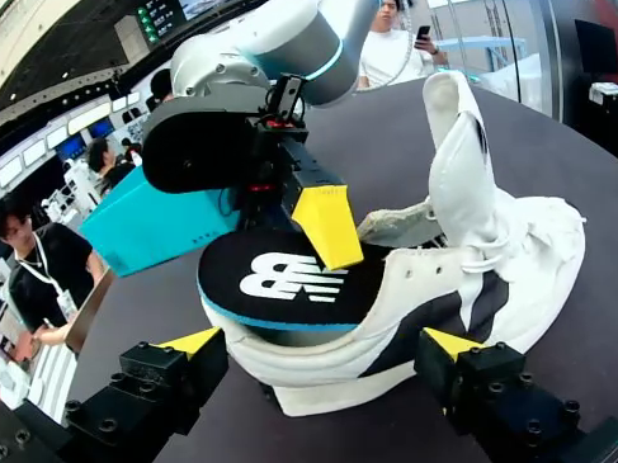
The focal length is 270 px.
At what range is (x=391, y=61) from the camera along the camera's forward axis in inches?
47.65

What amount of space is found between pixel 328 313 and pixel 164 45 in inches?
315.52

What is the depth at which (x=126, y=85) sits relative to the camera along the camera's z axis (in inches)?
214.29

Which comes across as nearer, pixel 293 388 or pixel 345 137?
pixel 293 388

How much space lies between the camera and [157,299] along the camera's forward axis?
348 mm

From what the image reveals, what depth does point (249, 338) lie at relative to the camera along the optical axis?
0.13 m

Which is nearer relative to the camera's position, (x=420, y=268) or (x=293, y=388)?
(x=420, y=268)

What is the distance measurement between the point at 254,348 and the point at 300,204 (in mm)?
78

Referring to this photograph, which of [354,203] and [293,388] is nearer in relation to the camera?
[293,388]

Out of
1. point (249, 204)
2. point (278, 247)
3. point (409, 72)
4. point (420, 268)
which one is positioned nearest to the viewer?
point (420, 268)

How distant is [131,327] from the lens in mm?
318

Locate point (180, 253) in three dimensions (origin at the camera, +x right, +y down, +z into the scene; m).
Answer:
(-0.215, 0.036, 0.413)

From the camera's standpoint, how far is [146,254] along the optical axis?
16.28 inches

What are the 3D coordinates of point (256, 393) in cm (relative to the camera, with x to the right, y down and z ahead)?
(-4.5, 13.6, 19.4)

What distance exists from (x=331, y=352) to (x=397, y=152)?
37.7 centimetres

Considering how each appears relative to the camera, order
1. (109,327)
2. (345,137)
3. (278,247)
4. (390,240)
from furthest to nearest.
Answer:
(345,137) > (109,327) > (390,240) > (278,247)

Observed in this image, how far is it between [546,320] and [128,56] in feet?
27.61

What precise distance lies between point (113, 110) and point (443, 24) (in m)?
8.15

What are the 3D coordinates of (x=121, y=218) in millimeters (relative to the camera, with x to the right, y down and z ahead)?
(-310, -20, 364)

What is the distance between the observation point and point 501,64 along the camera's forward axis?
177.5cm

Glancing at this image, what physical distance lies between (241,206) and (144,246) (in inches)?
12.38

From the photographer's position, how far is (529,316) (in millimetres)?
120

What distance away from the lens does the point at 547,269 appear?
0.12 m
